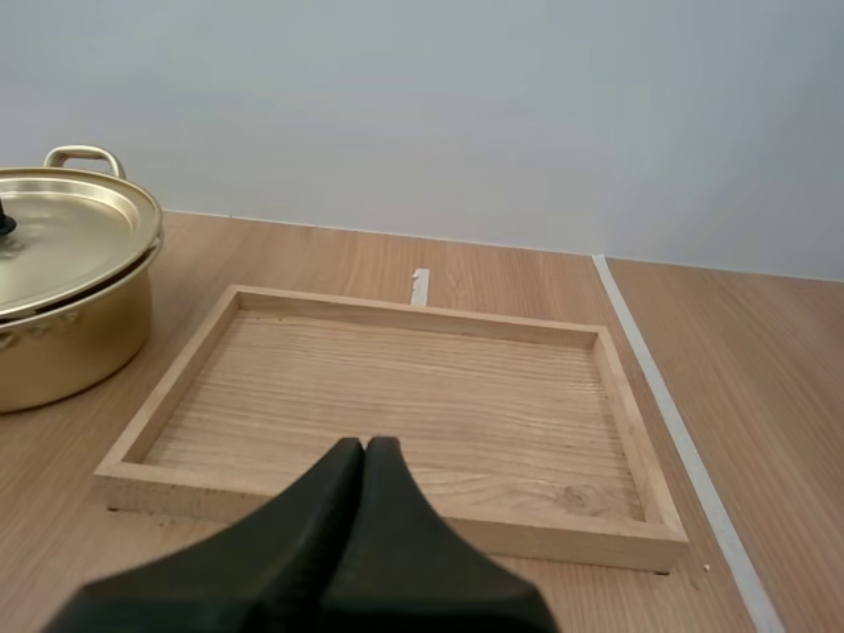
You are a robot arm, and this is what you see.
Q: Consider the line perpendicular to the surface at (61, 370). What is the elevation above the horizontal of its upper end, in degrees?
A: Approximately 11°
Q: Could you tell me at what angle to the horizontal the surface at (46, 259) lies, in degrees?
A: Approximately 9°
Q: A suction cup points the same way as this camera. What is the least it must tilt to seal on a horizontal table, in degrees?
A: Approximately 55°
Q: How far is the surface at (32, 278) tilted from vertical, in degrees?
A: Approximately 82°
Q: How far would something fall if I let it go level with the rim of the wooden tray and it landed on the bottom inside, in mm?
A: Approximately 16 millimetres
